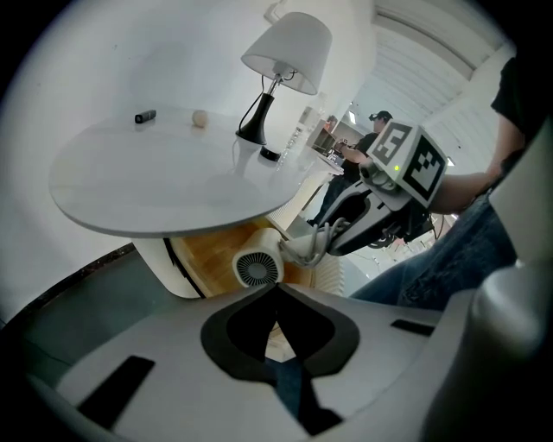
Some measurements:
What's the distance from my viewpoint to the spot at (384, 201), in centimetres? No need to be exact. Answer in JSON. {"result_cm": 13}
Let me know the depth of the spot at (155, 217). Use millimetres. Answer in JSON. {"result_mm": 82}
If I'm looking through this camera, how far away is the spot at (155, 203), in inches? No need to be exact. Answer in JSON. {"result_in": 4}
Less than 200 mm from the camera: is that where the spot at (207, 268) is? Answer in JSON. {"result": false}
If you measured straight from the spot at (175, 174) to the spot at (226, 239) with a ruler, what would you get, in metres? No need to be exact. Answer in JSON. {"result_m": 0.26}
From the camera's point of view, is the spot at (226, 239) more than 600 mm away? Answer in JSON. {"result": false}
